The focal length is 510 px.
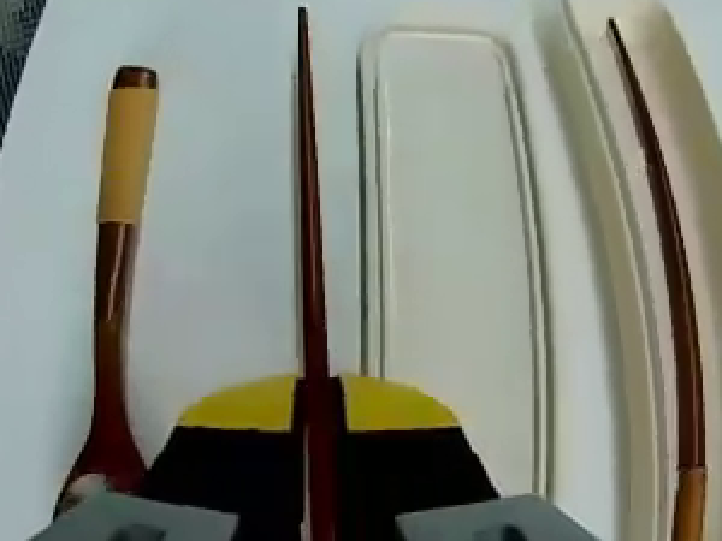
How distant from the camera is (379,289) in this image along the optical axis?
148 millimetres

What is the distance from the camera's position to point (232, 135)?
152 mm

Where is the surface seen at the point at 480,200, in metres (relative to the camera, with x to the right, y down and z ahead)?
(0.037, -0.021, 0.156)

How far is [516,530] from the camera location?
0.217 ft

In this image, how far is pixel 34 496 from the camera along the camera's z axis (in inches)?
4.88

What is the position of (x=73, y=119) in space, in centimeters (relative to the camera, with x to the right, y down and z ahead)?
(-9.8, -4.8, 14.7)

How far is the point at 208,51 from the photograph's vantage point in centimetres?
15.7

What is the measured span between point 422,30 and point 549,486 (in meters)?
0.160

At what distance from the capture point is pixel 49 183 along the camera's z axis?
0.468 ft

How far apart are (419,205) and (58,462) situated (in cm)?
13.7

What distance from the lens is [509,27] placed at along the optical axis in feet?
0.560

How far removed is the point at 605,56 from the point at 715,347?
115 mm

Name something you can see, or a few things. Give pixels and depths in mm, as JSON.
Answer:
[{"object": "wooden spoon", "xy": [116, 284], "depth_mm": 134}, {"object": "cream cutlery case", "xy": [453, 239], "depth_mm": 153}, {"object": "dark red-brown chopstick", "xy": [306, 191], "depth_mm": 148}]

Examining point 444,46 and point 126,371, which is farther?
point 444,46

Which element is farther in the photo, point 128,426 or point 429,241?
point 429,241

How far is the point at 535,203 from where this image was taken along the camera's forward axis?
158mm

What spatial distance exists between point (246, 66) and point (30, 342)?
0.382 ft

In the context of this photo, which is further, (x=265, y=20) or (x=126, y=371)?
(x=265, y=20)
